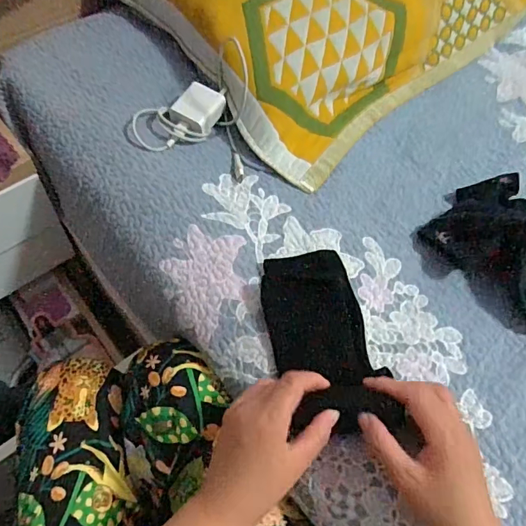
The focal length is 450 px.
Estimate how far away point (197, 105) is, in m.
0.488
